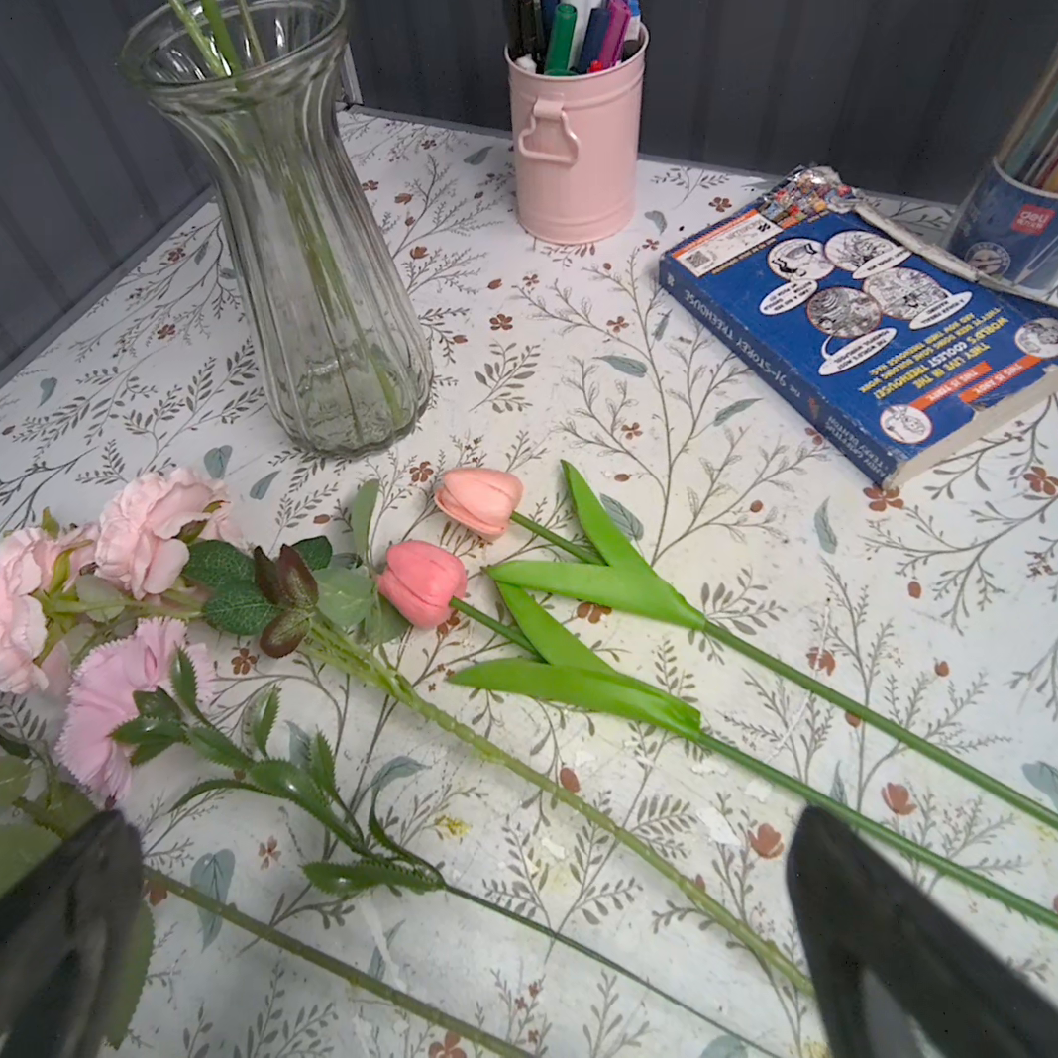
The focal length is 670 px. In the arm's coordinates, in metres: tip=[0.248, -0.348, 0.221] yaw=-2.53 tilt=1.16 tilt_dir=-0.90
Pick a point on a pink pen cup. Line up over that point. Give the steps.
Pink pen cup: at (572, 114)
Spot straight below the gripper: (537, 969)
Offset right in the picture ≈ 0.060 m
Offset up in the picture ≈ 0.410 m
Picture right, in the arm's axes = (cos(yaw), sin(yaw)) = (cos(-2.53), sin(-2.53)) = (-0.819, -0.574)
Picture up, in the arm's axes = (-sin(yaw), cos(yaw)) = (0.574, -0.819)
Move = offset right × picture right + offset up × picture up = 0.060 × (-0.819, -0.574) + 0.410 × (0.574, -0.819) = (0.186, -0.370) m
Goal = tip + move = (0.248, -0.348) + (0.186, -0.370) = (0.434, -0.718) m
Distance to move = √(0.186² + (-0.370)²) = 0.414 m
Lined up to begin with (within 0.02 m)? 0.414 ≥ 0.02, so no
